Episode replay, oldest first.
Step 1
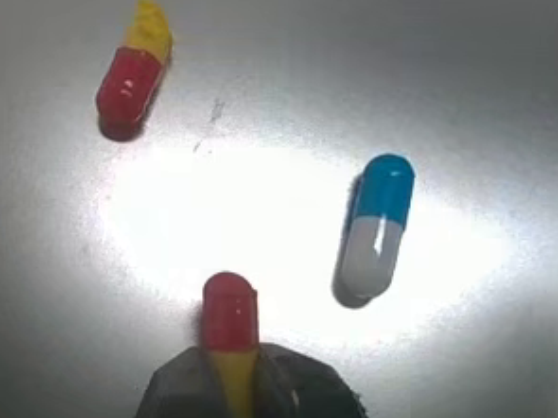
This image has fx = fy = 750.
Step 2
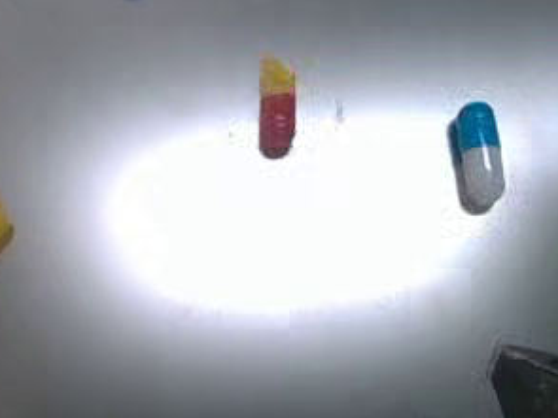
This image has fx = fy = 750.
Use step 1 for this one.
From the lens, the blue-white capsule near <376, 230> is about 0.110 meters away.
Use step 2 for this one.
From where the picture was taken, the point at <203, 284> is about 0.156 meters away.
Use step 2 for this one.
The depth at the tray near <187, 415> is 0.147 meters.
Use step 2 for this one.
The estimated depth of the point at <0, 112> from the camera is 0.169 meters.
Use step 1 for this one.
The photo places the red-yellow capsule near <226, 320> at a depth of 0.099 meters.
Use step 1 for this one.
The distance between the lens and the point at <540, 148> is 0.123 meters.
